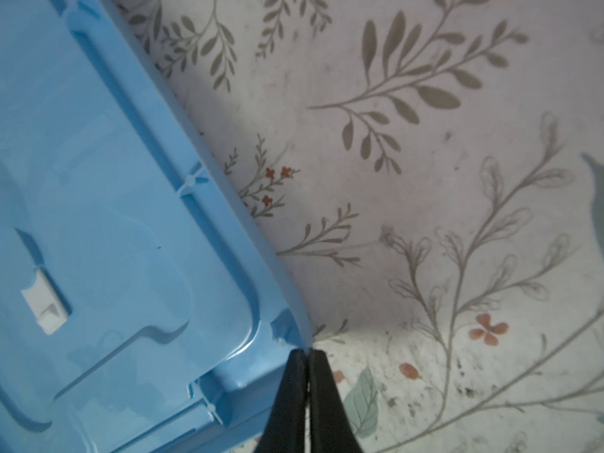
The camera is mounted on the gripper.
Q1. For this image, determine the depth of point [326, 87]. (Unit: metres)
A1. 0.089

Q2. How far away does point [376, 246] sit from the point where this was shot? (Unit: metres)
A2. 0.095

Q3. What distance separates point [218, 347] from the camera? (Unit: metres)
A3. 0.114

Q4. What's the camera depth reading for point [494, 339]? (Unit: metres)
A4. 0.092

